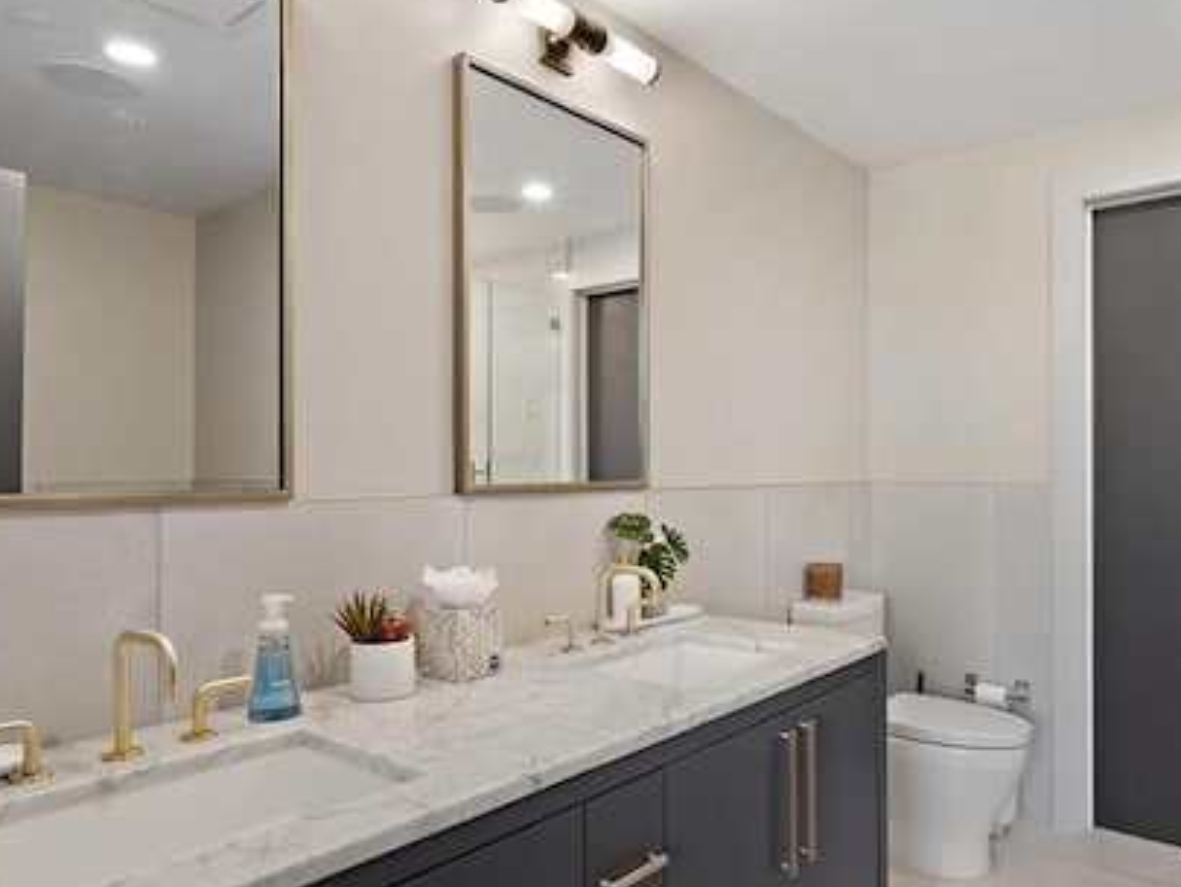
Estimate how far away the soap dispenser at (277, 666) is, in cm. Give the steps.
Opposite edges: (274, 593), (273, 722)
True span ~ 20.5 cm
Apparent span = sqrt((274 - 273)**2 + (722 - 593)**2) = 129 px
Focal length ~ 850 px
Depth = focal length * true span / apparent span = 850 * 20.5 / 129 = 135.1 cm
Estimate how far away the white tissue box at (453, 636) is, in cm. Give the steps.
Opposite edges: (417, 641), (500, 641)
True span ~ 15.5 cm
Apparent span = 500 - 417 = 83 px
Depth = focal length * true span / apparent span = 850 * 15.5 / 83 = 158.7 cm
